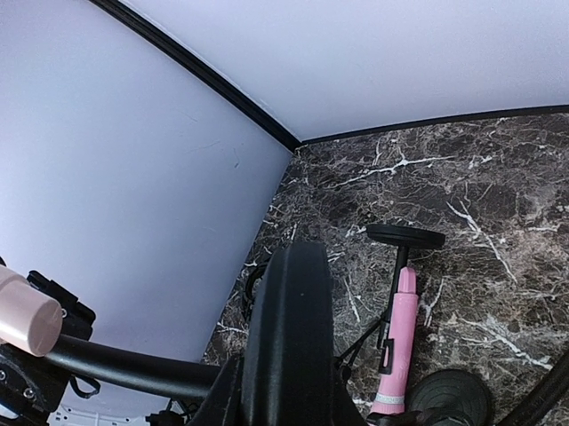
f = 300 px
So which is further, the surface at <373, 153> or the surface at <251, 119>?
The surface at <251, 119>.

How far away from the viewer does the surface at <319, 394> sit?
55 millimetres.

Quick check: how far is the surface at <251, 119> from the surface at <319, 394>?
805 millimetres.

